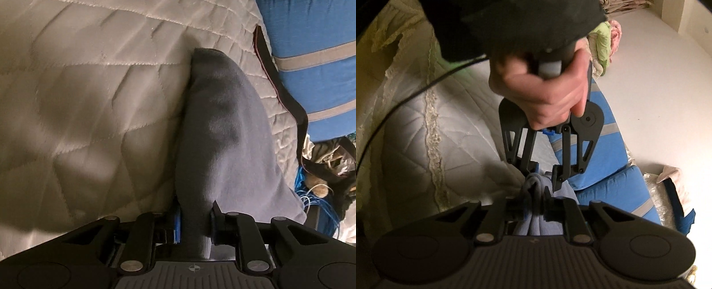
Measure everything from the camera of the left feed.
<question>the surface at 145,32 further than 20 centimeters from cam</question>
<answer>No.</answer>
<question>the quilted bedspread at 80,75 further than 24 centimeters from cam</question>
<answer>No.</answer>
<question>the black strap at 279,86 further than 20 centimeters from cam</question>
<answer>Yes.</answer>
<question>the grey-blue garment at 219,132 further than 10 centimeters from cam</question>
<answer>Yes.</answer>
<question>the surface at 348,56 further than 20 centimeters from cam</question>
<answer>Yes.</answer>
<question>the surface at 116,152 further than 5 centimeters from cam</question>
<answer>Yes.</answer>
